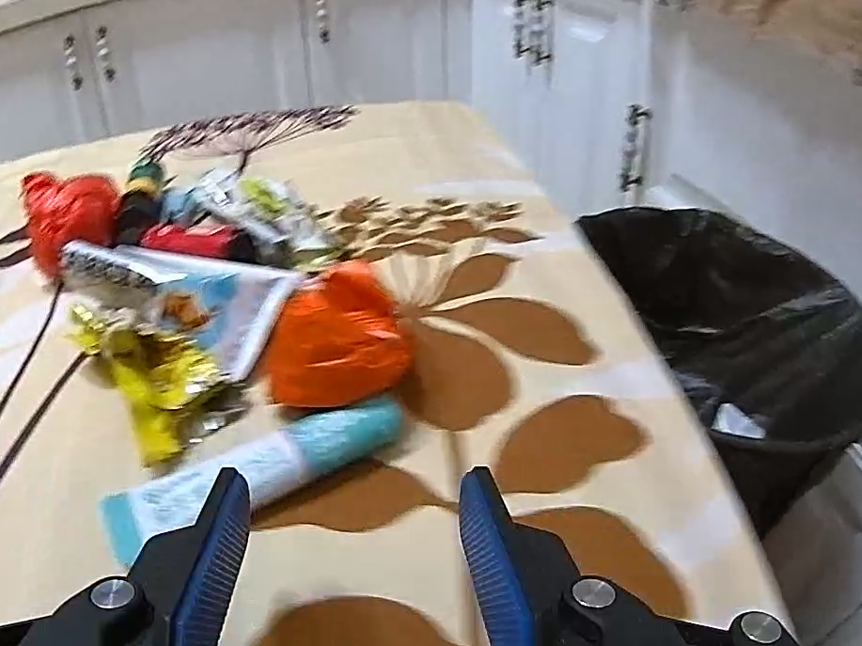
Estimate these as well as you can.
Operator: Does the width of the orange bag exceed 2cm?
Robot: yes
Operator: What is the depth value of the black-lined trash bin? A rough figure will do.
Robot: It's roughly 40cm from the lens.
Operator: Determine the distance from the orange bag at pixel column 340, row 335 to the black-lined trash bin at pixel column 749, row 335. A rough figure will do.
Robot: Straight line: 40cm.
